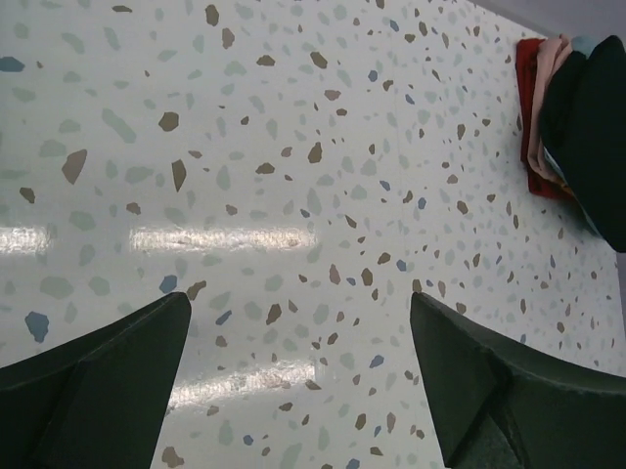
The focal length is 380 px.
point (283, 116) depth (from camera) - 0.368 metres
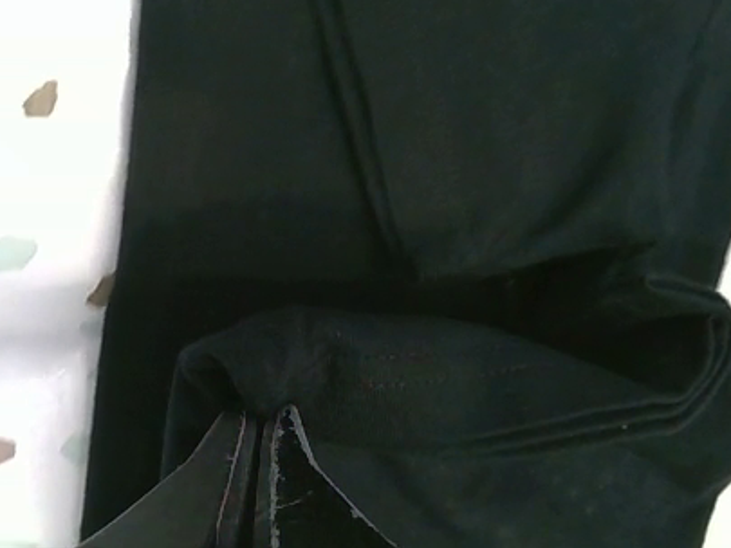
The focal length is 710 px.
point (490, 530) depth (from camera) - 0.242 metres
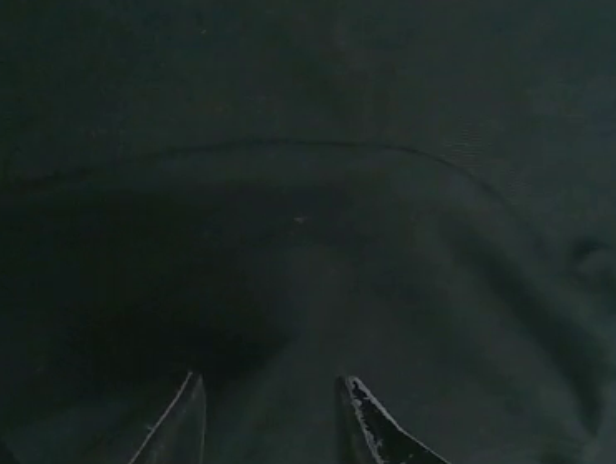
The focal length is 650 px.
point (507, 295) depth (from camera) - 0.204 metres
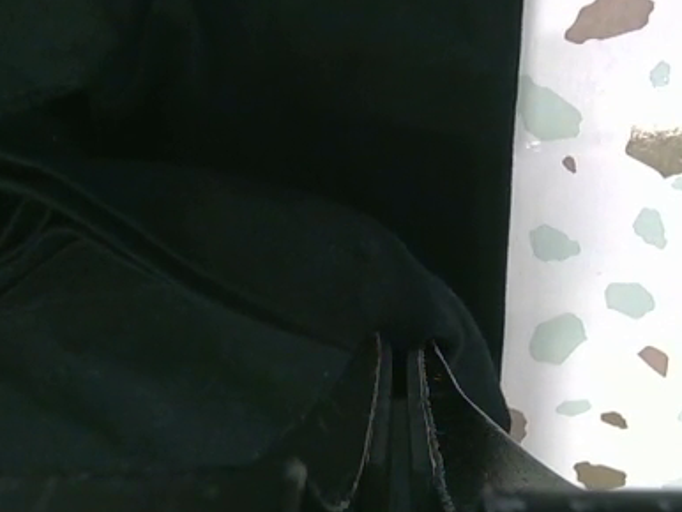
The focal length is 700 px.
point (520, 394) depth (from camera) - 0.230 metres
